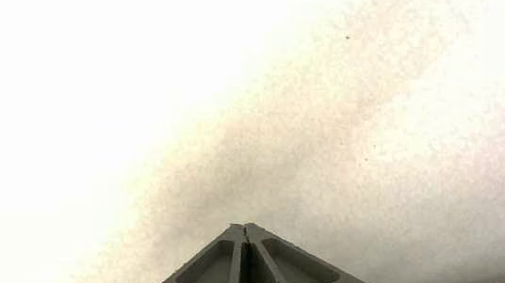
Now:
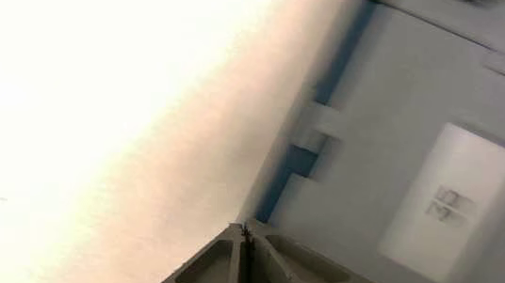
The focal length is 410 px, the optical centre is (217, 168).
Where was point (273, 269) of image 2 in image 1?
on the gripper
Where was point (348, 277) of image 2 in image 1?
on the gripper
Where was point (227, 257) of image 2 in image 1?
on the gripper
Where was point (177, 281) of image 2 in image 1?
on the gripper
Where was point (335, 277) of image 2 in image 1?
on the gripper
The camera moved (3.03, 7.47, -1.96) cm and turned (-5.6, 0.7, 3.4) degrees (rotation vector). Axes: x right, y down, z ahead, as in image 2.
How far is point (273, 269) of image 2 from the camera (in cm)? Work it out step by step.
Match in image 1: it moves with the camera, so can't triangulate
Estimated depth ≈ 10.3 cm
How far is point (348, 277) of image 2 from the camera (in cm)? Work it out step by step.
Match in image 1: it moves with the camera, so can't triangulate
Estimated depth ≈ 9.2 cm
